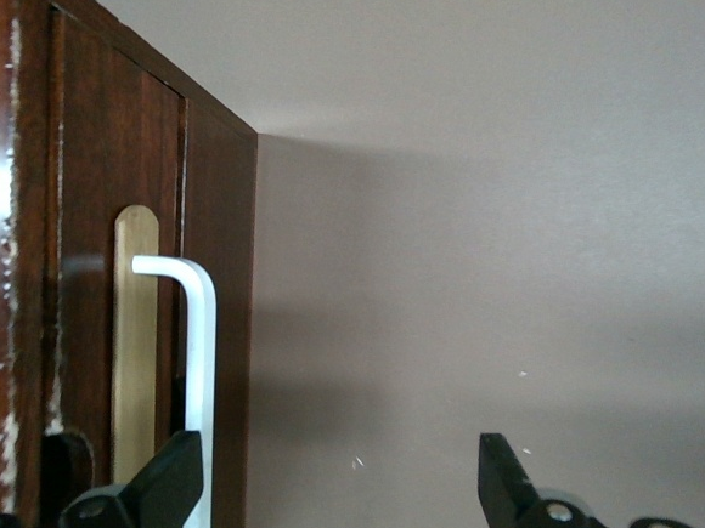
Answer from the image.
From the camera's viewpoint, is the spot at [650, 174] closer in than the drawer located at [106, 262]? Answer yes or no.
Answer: no
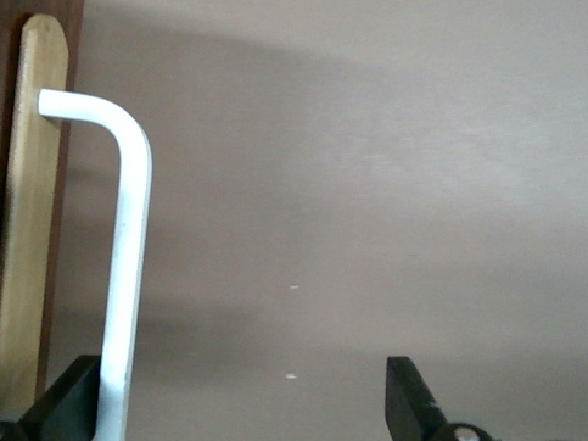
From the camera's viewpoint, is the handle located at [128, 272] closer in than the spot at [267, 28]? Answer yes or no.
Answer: yes
